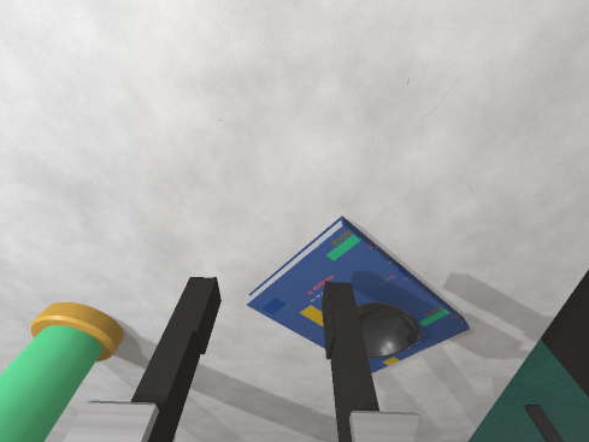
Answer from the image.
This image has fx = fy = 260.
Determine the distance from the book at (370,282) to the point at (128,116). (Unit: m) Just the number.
0.227

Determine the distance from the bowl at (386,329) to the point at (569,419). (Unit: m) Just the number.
2.693

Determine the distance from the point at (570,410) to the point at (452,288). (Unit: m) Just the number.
2.518

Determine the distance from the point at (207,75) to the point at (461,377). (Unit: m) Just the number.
0.449

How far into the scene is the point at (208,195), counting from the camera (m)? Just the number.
0.202

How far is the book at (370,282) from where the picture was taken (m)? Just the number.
0.231

